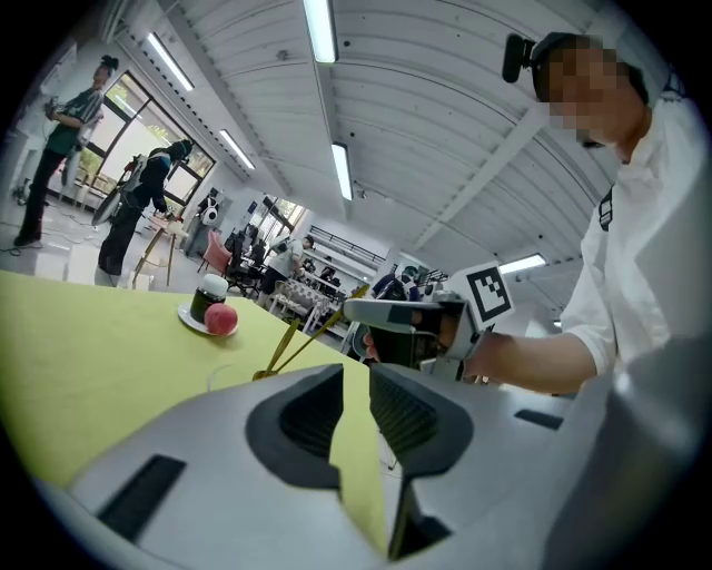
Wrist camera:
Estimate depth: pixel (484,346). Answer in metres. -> about 0.165 metres
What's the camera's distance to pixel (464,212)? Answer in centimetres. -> about 218.2 centimetres
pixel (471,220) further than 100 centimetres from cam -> yes
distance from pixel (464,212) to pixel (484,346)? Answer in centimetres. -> about 274.3 centimetres
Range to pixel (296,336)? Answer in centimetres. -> about 55.2 centimetres
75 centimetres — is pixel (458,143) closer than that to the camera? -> no
